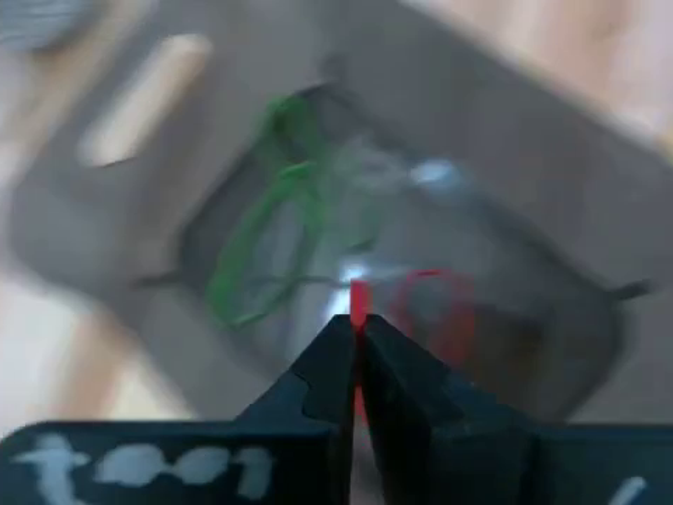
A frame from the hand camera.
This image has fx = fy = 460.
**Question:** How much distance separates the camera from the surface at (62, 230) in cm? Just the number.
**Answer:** 24.0

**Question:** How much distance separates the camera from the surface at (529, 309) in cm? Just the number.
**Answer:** 17.5

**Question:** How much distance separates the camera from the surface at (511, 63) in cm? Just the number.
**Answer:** 19.4

